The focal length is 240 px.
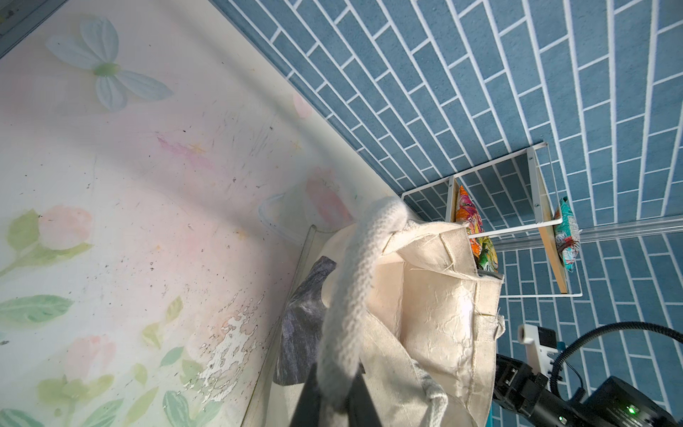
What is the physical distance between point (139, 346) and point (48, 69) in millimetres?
316

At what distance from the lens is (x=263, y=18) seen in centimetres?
43.1

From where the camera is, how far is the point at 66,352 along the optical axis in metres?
0.247

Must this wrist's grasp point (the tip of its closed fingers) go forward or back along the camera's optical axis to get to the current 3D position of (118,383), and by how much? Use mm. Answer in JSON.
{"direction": "forward", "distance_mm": 176}

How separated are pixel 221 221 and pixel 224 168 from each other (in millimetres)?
85

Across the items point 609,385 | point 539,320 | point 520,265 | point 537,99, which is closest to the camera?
point 609,385

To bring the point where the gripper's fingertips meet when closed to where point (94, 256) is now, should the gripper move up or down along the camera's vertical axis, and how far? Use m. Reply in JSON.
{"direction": "up", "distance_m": 0.026}

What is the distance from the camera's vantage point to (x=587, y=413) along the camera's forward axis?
0.331 m

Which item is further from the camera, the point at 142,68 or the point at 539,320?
the point at 539,320

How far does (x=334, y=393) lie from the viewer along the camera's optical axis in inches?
2.93

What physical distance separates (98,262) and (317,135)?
443mm

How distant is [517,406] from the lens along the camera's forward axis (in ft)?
1.204

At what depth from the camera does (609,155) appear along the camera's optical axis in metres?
0.550

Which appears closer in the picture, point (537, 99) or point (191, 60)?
point (191, 60)

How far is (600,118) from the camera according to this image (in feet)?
1.579

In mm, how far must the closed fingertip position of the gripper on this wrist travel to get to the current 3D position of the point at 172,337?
310

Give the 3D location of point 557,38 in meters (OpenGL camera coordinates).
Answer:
(0.359, 0.289, -0.382)

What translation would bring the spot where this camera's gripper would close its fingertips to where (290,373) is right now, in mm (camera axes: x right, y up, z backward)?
(-44, -89, -160)

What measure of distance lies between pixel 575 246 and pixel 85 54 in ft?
3.067

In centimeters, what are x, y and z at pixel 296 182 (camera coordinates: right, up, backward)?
(-7.6, 9.6, -49.7)

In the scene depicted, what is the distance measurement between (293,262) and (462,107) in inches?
18.56

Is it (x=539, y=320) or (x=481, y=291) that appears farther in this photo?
(x=539, y=320)

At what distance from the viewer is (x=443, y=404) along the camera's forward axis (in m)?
0.149

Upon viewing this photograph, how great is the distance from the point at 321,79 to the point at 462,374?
1.882 feet

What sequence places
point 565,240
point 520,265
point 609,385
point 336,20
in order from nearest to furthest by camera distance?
1. point 609,385
2. point 336,20
3. point 565,240
4. point 520,265

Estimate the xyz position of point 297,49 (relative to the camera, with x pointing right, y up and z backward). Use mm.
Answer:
(-70, 335, -470)

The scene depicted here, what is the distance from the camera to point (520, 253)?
85.6 centimetres
